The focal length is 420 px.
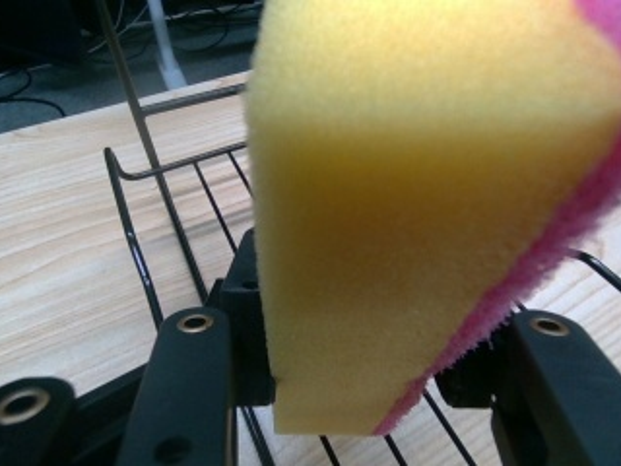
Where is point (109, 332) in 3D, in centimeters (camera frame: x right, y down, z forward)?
(-8.8, 4.4, 18.3)

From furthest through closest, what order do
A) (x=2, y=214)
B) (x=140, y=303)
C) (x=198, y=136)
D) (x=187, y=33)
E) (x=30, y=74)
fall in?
(x=187, y=33), (x=30, y=74), (x=198, y=136), (x=2, y=214), (x=140, y=303)

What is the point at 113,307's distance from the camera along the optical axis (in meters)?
0.190

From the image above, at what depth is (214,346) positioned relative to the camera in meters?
0.066

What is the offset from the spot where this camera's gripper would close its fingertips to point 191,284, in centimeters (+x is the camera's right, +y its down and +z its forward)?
(-6.5, 1.7, 8.6)

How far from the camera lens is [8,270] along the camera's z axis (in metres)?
0.201

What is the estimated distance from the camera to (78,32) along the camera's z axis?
115.3 cm

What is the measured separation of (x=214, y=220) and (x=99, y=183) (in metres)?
0.075

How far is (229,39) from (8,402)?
1755mm

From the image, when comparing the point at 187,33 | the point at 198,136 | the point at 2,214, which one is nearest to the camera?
the point at 2,214

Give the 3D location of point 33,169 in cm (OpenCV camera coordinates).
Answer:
(-16.4, -3.7, 24.6)

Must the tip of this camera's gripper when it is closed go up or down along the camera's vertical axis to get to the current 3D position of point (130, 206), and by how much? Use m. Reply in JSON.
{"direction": "up", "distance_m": 0.022}

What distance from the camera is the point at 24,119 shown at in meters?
1.292

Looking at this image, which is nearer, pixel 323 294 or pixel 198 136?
pixel 323 294

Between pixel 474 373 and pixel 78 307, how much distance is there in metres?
0.175

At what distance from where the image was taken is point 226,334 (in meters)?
0.070

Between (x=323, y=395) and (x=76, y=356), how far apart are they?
0.143 meters

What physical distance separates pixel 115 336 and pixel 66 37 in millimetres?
1323

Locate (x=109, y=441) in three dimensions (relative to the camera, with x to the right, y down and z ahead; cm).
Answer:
(-2.9, 3.0, 6.0)

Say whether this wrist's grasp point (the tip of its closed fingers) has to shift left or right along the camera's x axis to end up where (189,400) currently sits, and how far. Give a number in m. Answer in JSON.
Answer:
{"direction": "left", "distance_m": 0.024}

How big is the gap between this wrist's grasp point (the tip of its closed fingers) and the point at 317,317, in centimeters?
5.8

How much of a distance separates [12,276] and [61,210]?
0.143ft

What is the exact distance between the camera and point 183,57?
1518 mm

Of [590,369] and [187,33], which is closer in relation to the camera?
[590,369]

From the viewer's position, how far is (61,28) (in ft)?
3.833

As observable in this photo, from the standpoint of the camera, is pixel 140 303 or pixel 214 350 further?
pixel 140 303

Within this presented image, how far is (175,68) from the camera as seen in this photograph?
4.610 ft
